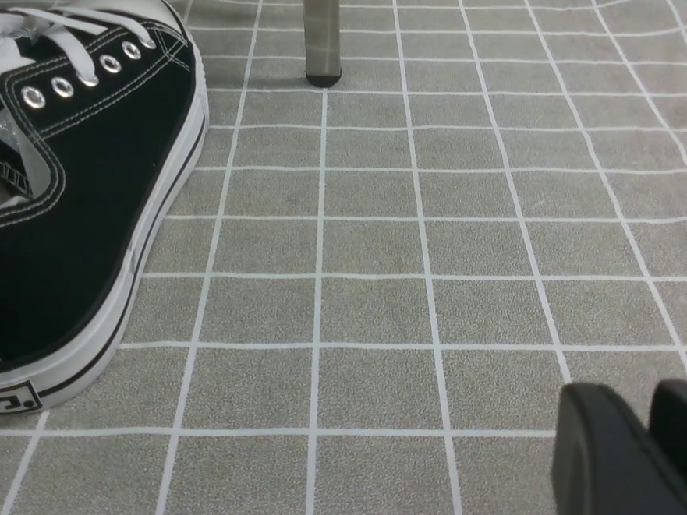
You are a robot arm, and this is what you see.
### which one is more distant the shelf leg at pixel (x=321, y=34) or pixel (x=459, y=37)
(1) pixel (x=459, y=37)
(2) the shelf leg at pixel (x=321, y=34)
1

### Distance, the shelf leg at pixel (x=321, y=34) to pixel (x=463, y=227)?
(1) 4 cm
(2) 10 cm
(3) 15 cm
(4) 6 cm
3

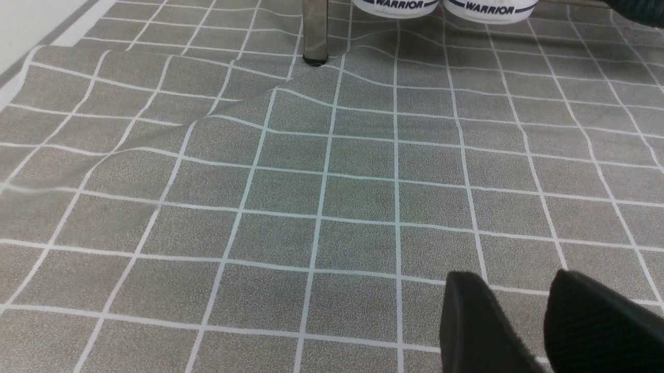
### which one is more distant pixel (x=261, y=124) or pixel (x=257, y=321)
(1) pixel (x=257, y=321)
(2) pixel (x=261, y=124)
2

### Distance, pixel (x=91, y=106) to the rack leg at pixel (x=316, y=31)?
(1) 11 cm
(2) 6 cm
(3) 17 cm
3

